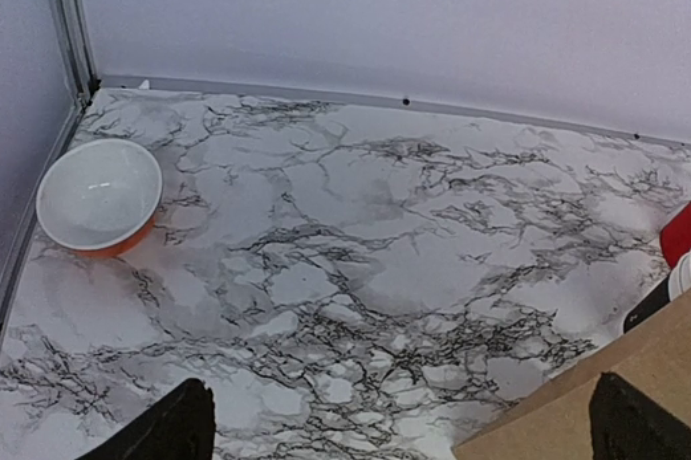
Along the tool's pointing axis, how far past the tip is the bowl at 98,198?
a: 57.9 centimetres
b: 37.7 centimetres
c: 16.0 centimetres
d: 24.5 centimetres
d
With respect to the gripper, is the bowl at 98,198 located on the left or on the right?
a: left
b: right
a
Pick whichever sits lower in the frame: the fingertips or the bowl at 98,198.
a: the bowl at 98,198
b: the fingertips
b
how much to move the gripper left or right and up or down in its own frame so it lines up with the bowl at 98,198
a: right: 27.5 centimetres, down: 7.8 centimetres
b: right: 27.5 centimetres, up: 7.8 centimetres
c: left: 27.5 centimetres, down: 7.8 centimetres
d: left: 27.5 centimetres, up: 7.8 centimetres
c
